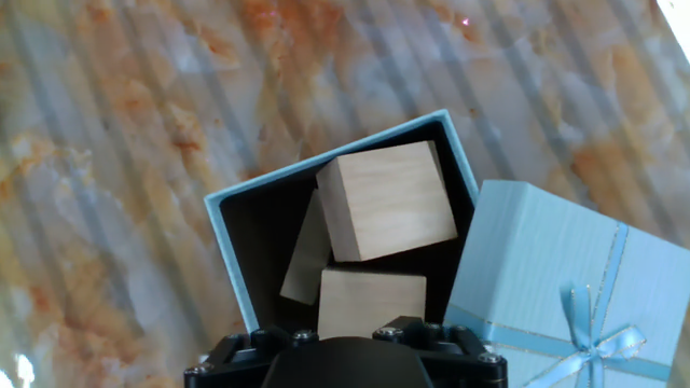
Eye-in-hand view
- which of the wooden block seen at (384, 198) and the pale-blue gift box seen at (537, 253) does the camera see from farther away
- the wooden block
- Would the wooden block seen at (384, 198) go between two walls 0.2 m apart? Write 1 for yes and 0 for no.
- 1
